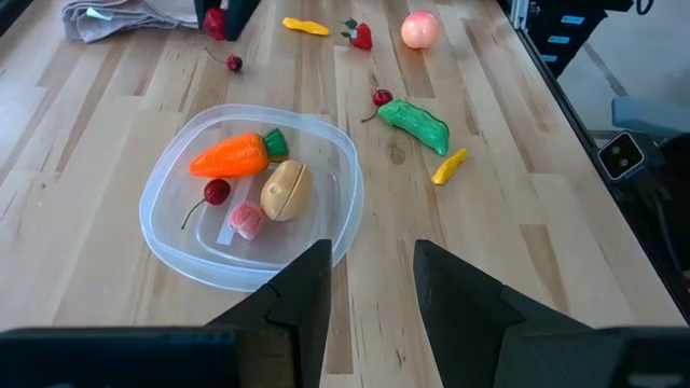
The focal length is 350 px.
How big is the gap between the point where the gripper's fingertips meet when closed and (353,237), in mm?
203

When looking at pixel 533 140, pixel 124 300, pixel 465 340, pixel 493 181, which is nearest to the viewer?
pixel 465 340

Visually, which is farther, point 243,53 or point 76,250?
point 243,53

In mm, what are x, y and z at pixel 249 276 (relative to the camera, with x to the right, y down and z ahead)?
(-77, 62, 273)

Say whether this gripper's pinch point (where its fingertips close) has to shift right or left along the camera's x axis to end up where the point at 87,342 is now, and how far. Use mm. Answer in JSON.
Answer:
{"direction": "left", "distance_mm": 36}

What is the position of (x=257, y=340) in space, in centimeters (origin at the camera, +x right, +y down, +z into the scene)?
(-1.1, 1.7, 4.0)

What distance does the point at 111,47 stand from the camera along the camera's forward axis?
41.6 cm

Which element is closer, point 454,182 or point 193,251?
point 193,251

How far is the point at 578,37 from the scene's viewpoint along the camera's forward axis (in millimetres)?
712

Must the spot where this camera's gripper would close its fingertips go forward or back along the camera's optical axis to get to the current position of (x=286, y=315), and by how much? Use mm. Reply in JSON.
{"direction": "back", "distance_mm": 48}

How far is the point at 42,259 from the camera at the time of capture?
0.268 m

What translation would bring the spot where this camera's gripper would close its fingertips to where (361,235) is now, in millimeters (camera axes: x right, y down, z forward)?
(3, 15, 208)

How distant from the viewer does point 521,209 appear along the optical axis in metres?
0.360

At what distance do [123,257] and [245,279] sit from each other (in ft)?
0.331

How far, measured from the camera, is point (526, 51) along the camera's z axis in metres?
0.546

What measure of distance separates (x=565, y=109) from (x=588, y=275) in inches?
9.76

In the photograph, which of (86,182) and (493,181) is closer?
(86,182)

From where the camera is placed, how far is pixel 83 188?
1.003 ft

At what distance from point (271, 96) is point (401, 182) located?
0.182 metres

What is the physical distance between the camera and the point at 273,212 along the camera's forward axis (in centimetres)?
28.2

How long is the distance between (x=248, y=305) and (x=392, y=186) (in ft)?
0.975

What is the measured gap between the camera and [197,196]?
31.4 centimetres

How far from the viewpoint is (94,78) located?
38.3cm

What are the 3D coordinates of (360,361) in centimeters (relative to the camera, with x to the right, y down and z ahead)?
(1.0, 12.1, 25.8)

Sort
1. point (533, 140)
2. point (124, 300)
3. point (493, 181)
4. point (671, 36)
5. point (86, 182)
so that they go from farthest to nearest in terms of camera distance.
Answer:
1. point (671, 36)
2. point (533, 140)
3. point (493, 181)
4. point (86, 182)
5. point (124, 300)

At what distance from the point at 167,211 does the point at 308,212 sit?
123 mm

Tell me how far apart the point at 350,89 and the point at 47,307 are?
0.357 metres
